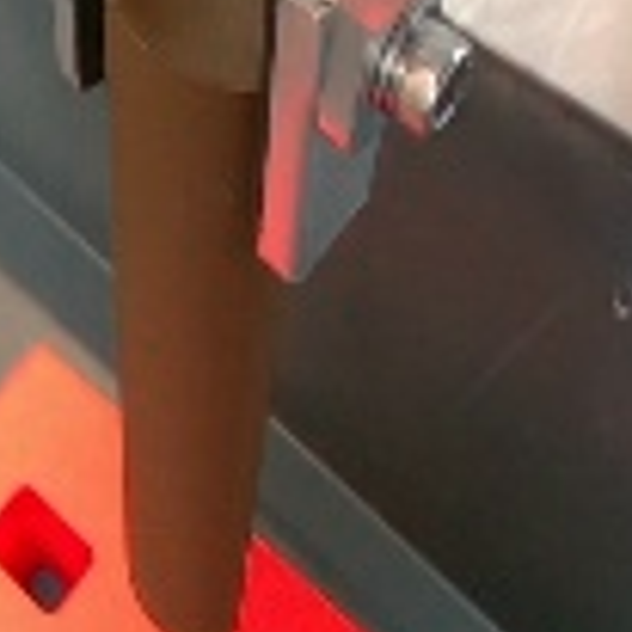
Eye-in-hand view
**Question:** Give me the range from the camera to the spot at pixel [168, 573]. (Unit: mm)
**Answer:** 220 mm

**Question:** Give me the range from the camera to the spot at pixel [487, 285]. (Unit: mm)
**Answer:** 336 mm

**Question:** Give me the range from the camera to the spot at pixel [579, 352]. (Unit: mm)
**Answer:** 325 mm

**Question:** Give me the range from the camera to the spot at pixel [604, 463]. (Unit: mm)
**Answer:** 333 mm

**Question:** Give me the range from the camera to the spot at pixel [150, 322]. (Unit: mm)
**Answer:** 166 mm

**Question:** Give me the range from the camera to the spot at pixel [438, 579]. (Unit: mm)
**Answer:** 384 mm

